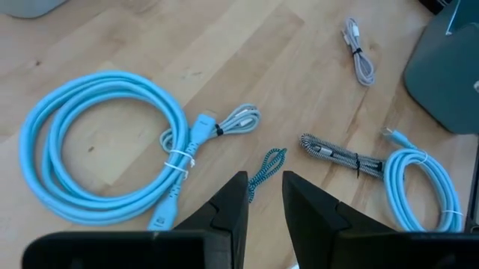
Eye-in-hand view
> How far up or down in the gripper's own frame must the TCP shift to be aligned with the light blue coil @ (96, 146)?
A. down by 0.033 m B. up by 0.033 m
A. down by 0.033 m
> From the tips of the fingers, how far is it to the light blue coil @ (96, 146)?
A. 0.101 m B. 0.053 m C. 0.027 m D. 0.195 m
D. 0.195 m
